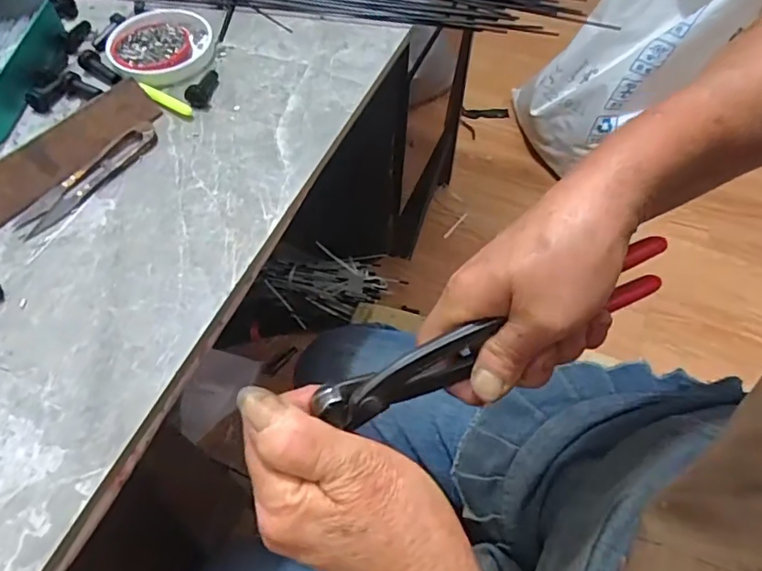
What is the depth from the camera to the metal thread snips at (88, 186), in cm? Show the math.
Edges: (18, 233), (155, 132)
True size parallel to the image plane ≈ 12.5 cm
Size in the image = √((155 - 18)² + (233 - 132)²) = 170 px
Focal length ≈ 550 px
Distance from the camera = focal length × true size / size in the image = 550 × 12.5 / 170 = 40.4 cm
